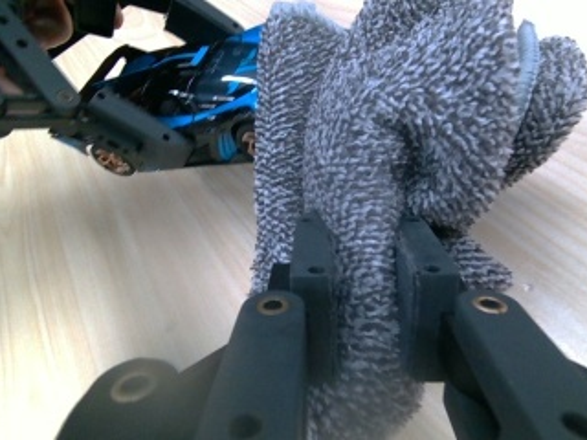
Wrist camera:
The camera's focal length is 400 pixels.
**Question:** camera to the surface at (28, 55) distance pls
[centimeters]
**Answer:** 14.7

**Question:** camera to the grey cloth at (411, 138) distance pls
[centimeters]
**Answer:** 8.7

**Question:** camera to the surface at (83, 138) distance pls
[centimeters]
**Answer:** 17.9

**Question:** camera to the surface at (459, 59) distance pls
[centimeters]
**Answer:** 7.9

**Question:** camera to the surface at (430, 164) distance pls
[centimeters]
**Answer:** 8.9

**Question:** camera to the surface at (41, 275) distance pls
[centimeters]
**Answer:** 26.5

